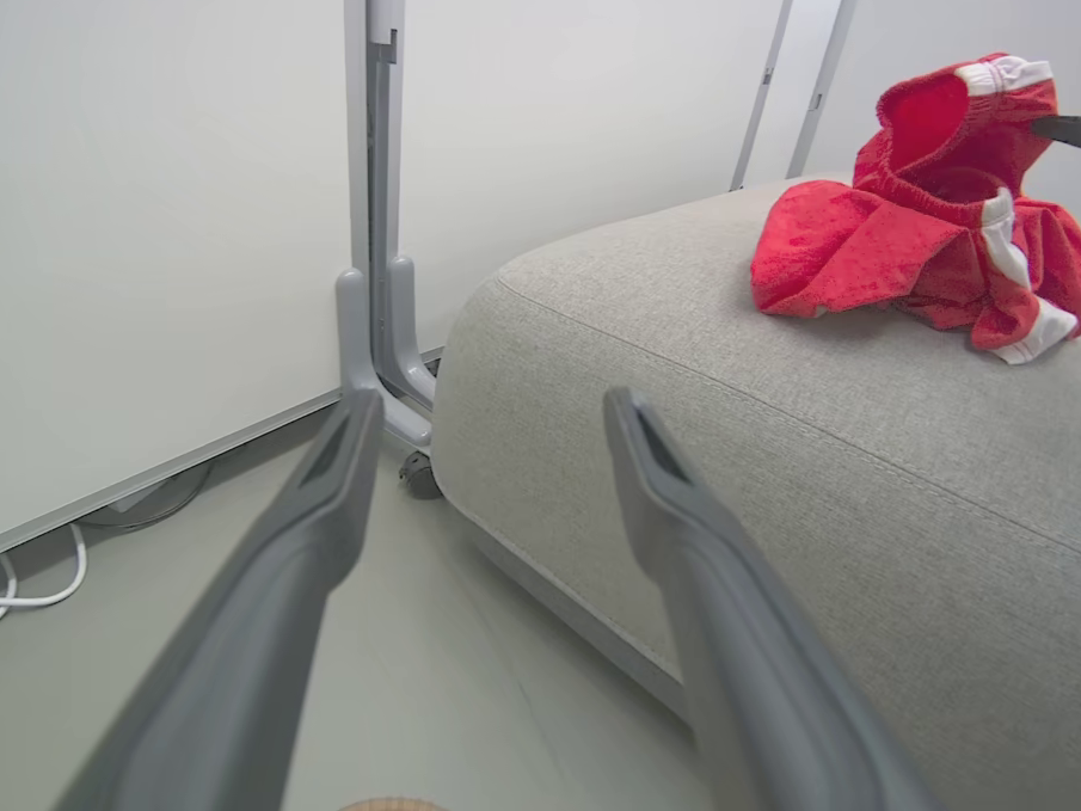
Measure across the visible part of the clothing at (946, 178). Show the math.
True size ≈ 15.3 cm
Edge pixels: (918, 316), (971, 63)
Size in the image = √((971 − 918)² + (316 − 63)²) = 258 px
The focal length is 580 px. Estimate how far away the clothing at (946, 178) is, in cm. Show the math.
Distance = focal length × true size / size in the image = 580 × 15.3 / 258 = 34.4 cm
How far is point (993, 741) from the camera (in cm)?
27.0
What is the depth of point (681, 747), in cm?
48.4
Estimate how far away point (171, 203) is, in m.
0.51
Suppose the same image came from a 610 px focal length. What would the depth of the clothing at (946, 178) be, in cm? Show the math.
Distance = focal length × true size / size in the image = 610 × 15.3 / 258 = 36.2 cm
